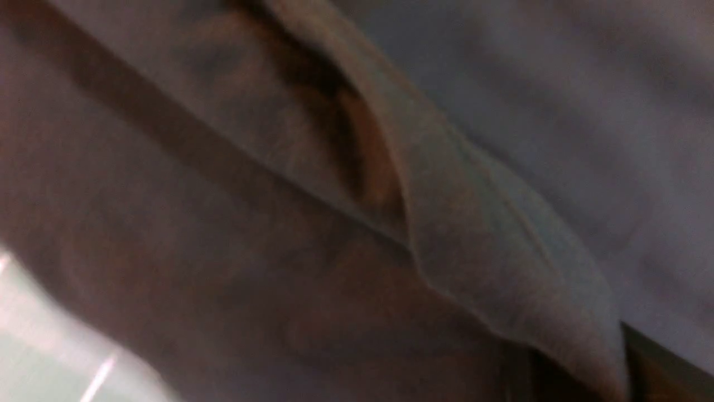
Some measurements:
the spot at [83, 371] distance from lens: 175 mm.
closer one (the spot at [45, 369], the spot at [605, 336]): The spot at [605, 336].
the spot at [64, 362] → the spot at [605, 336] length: 170 mm.
